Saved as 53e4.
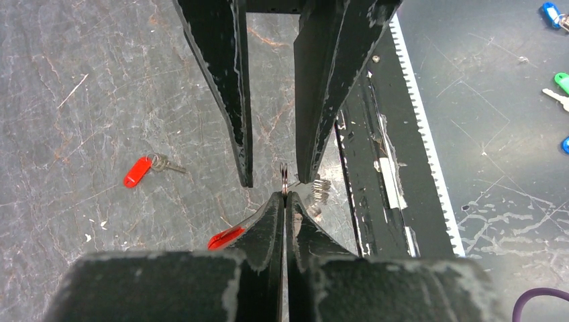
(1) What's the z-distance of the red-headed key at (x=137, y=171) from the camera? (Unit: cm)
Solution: 40.1 cm
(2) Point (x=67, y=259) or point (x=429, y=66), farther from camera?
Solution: point (x=429, y=66)
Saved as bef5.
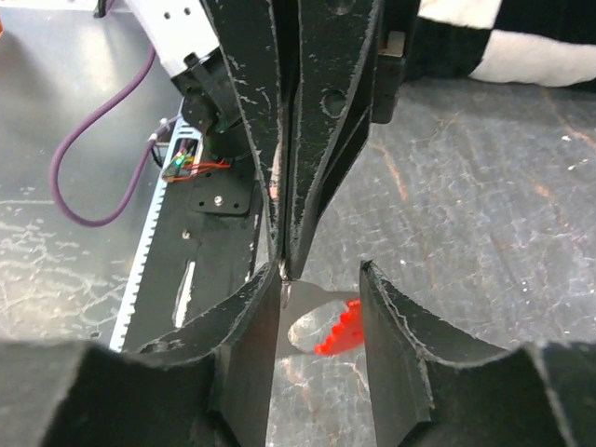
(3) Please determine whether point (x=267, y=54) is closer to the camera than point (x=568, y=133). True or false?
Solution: true
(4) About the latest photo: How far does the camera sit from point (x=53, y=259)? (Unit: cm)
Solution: 45.3 cm
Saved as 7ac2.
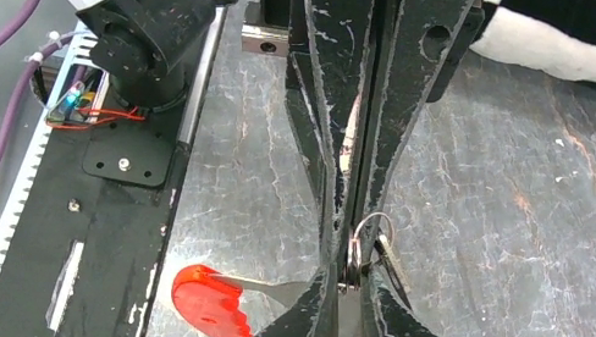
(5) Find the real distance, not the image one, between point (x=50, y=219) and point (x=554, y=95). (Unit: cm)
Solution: 53.1 cm
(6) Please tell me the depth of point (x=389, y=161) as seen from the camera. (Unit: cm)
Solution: 15.1 cm
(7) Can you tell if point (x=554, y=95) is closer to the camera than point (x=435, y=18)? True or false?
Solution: false
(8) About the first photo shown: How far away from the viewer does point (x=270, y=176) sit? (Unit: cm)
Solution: 39.8 cm
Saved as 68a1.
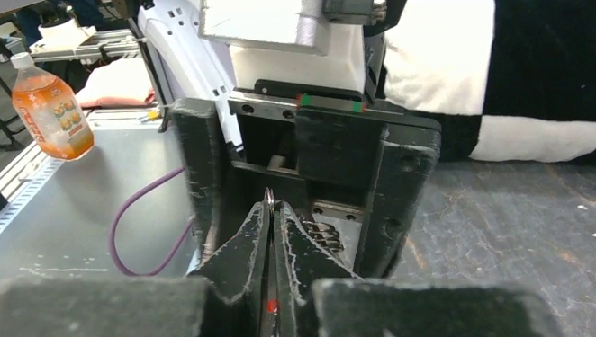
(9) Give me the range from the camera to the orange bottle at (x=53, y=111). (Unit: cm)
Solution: 65.3 cm
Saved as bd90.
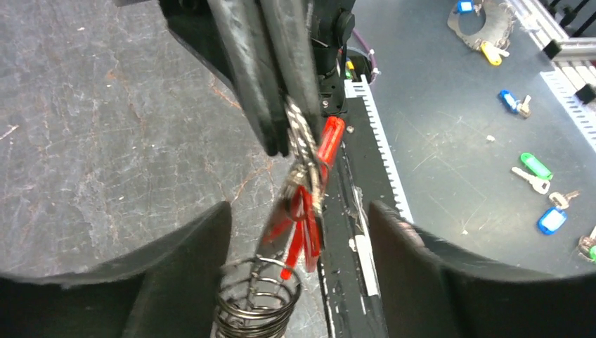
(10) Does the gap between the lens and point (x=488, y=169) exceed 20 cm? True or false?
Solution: true
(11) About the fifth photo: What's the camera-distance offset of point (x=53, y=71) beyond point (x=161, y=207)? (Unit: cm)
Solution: 8.5 cm
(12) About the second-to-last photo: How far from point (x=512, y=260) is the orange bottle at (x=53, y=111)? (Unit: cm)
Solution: 73.6 cm
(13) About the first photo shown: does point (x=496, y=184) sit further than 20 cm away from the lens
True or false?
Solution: true
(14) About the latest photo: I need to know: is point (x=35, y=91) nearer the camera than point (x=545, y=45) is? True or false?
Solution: true
